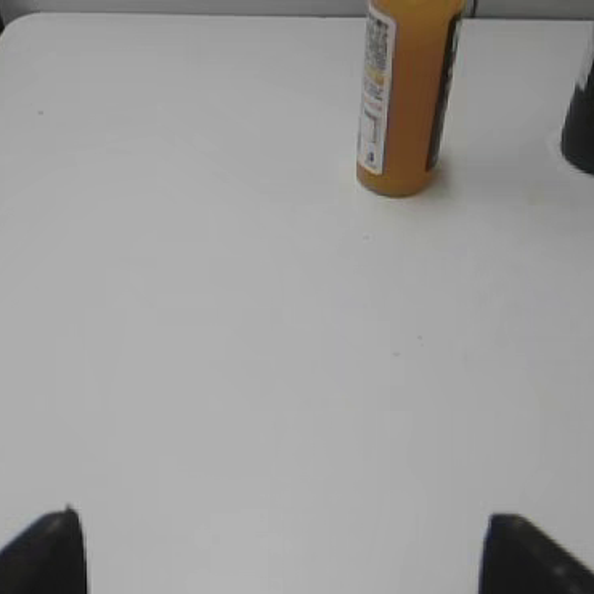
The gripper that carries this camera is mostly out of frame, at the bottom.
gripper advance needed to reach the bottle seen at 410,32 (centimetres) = 34.5
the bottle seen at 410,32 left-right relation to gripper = right
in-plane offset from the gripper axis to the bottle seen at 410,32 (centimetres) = 7.0 right, 8.9 up
